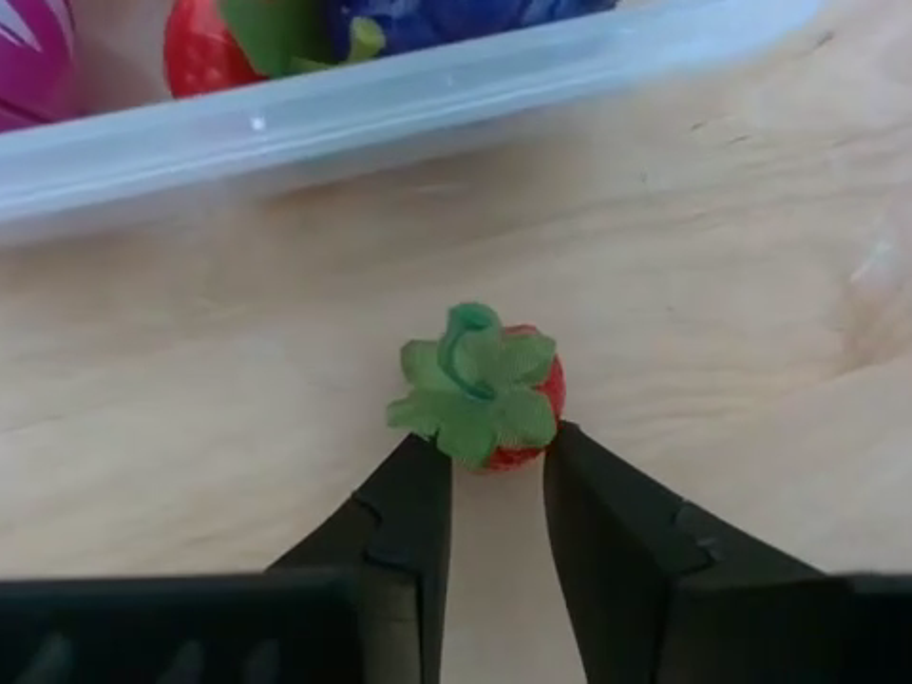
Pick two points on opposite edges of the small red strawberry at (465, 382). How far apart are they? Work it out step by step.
Actual span: about 2.8 cm
Edge pixels: (401, 355), (557, 421)
Apparent span = sqrt((557 - 401)^2 + (421 - 355)^2) = 169 px
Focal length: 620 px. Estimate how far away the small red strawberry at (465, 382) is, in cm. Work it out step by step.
Distance = focal length * actual span / apparent span = 620 * 2.8 / 169 = 10.3 cm
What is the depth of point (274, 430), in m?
0.12
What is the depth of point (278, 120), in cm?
6.8
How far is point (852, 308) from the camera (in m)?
0.13
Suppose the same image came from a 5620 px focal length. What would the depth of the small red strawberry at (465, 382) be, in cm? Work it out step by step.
Distance = focal length * actual span / apparent span = 5620 * 2.8 / 169 = 93.1 cm
